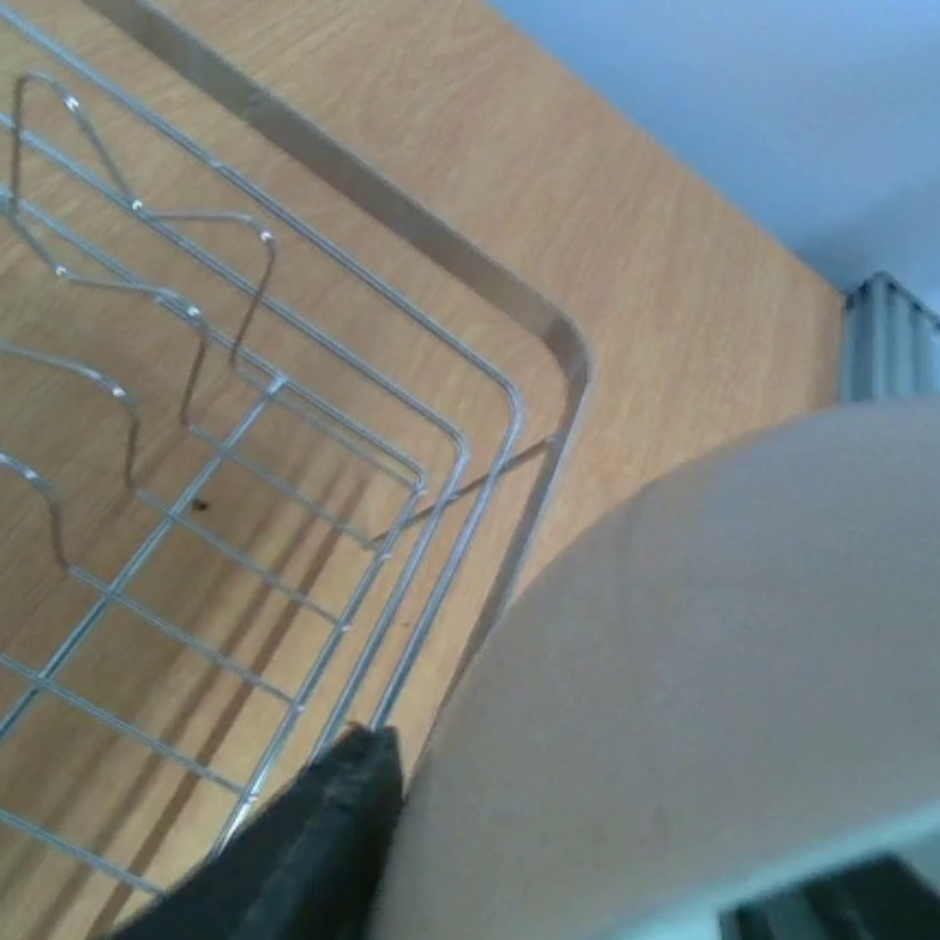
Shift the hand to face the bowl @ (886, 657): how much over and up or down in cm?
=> Right by 2.3 cm / up by 3.5 cm.
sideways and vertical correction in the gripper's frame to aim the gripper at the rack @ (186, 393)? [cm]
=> Left by 13.6 cm / down by 3.6 cm.
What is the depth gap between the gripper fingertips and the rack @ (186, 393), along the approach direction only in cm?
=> 21.6 cm.
